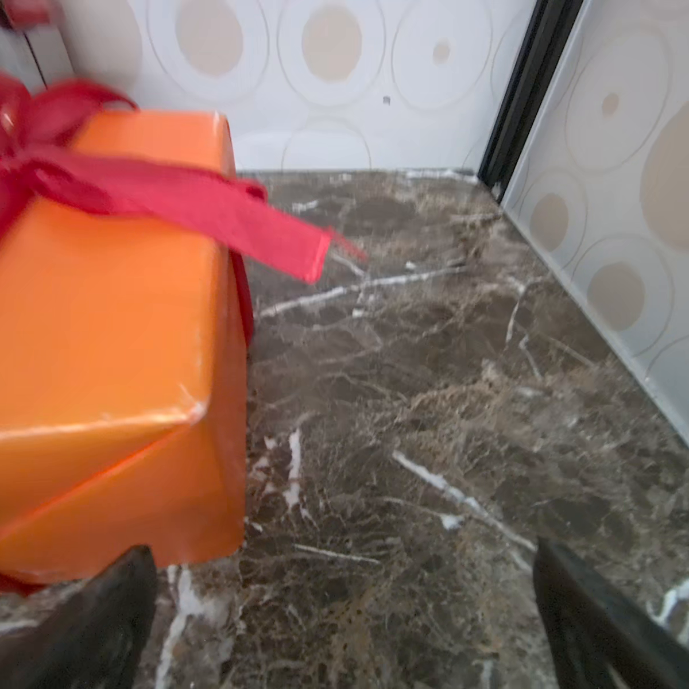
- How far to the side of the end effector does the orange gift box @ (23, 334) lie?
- 8.4 cm to the left
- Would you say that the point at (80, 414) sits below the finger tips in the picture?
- no
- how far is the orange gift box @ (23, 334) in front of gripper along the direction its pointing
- 2.8 cm
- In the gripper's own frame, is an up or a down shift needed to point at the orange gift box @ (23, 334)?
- up
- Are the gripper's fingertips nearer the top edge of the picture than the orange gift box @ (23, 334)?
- no
